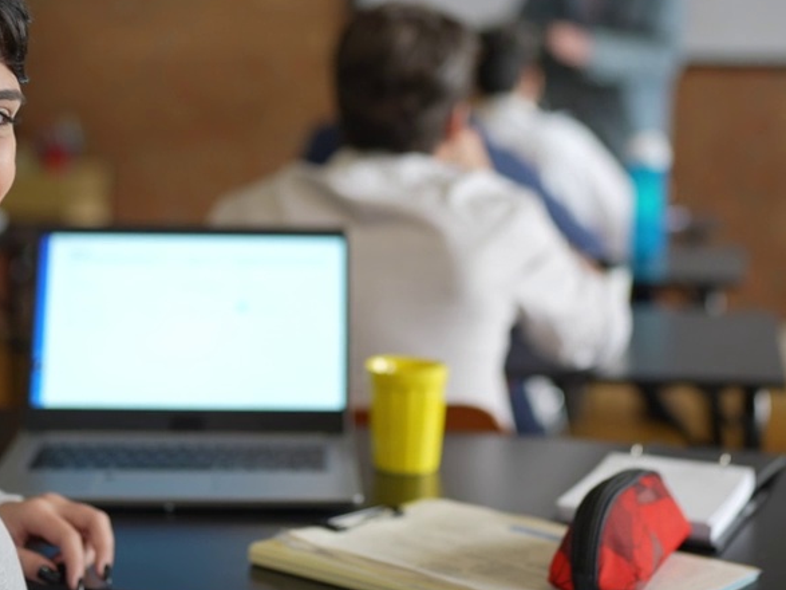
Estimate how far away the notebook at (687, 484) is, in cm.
149.6
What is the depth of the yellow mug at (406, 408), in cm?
162.1
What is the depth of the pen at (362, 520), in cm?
142.1
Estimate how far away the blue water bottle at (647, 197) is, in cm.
366.6
